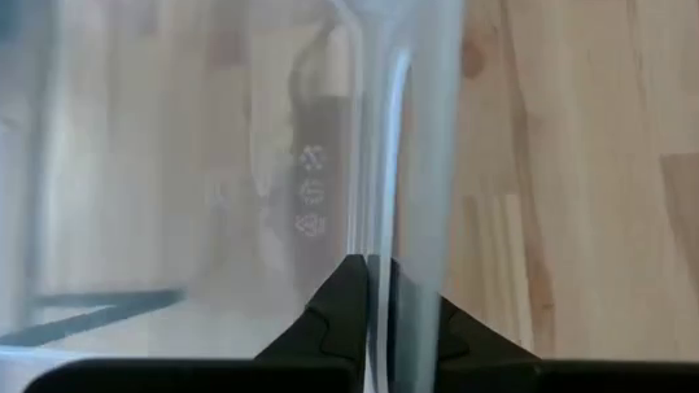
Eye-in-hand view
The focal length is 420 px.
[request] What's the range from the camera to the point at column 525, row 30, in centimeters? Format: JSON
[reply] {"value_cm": 33.2}
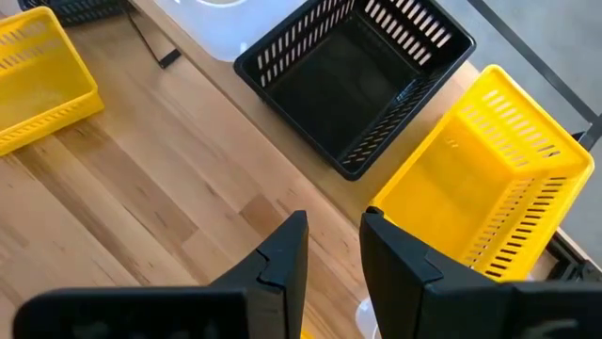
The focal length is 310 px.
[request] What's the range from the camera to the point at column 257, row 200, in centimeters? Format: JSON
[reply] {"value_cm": 38.6}
